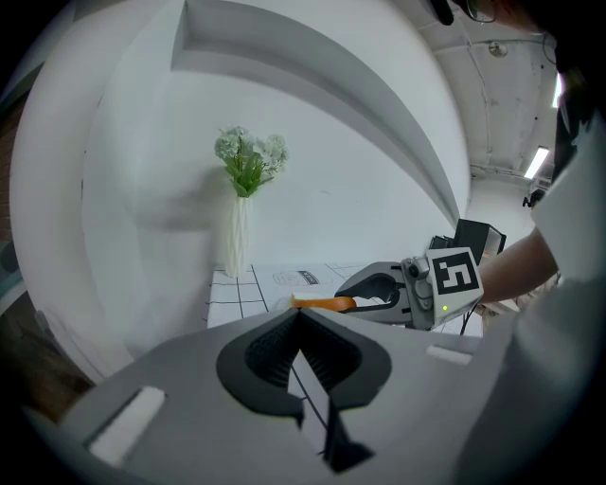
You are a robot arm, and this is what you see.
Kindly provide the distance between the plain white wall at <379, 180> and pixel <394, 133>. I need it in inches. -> 11.7in
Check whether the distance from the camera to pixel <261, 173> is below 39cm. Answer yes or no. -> yes
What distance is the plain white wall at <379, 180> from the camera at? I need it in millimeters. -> 602mm
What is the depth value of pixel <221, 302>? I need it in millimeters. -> 255mm
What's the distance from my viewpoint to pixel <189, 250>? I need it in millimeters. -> 346mm
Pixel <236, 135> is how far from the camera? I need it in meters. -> 0.207m
